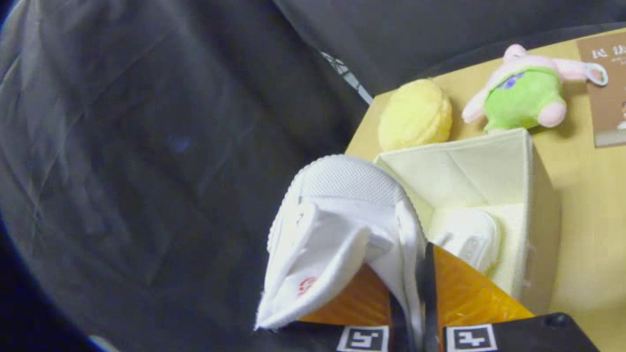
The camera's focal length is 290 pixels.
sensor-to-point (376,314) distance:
0.088 m
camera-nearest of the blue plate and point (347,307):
Not in the image
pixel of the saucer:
Not visible
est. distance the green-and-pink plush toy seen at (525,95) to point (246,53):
0.784 m
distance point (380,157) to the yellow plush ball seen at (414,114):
0.221 m
